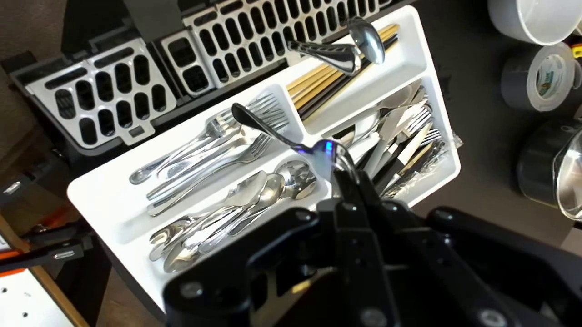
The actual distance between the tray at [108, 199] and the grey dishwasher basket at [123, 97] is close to 19 centimetres.
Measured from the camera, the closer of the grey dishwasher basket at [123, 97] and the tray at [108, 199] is the grey dishwasher basket.
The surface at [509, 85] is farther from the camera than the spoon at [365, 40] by 30 centimetres.
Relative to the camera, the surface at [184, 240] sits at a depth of 46 centimetres.
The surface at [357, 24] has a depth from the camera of 31 centimetres.
